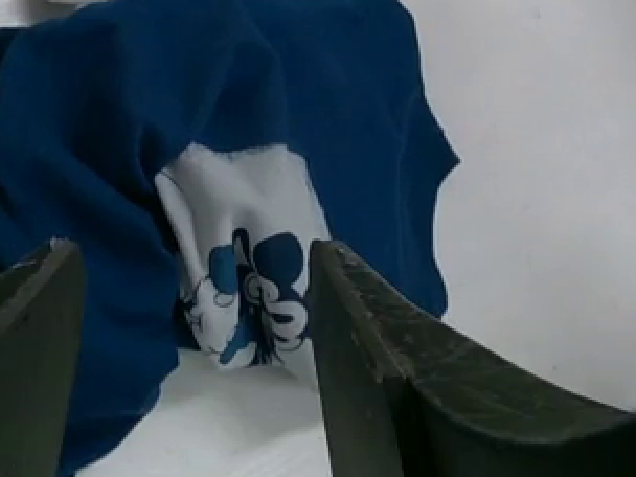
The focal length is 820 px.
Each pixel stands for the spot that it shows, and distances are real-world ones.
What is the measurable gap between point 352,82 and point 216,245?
5.83 inches

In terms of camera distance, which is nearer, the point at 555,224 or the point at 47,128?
the point at 47,128

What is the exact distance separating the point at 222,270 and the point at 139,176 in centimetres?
5.4

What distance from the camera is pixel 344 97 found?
439mm

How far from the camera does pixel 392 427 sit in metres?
0.080

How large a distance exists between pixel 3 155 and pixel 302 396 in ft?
0.689

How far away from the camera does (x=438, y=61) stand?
56.6 centimetres

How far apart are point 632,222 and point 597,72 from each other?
4.93 inches

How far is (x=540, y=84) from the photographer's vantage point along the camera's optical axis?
63.5 cm

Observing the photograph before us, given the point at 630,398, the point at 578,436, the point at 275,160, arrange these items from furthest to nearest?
the point at 630,398 > the point at 275,160 > the point at 578,436

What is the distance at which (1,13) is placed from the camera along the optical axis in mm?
371

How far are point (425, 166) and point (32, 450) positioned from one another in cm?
42.7

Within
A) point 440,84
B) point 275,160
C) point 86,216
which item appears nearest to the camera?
point 86,216

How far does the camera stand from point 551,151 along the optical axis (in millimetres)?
628

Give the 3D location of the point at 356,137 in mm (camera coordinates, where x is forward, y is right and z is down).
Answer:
(444, 20, -55)

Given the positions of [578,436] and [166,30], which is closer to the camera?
[578,436]

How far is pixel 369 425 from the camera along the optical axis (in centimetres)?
9.3

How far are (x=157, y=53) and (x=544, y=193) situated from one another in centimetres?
35.9

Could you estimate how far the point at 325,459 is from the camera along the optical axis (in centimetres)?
45.1

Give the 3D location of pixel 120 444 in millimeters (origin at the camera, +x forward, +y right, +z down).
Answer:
(379, -92, 95)

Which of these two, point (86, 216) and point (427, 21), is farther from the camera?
point (427, 21)

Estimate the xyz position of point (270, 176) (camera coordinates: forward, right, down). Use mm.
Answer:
(357, -21, -27)

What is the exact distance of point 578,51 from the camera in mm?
676
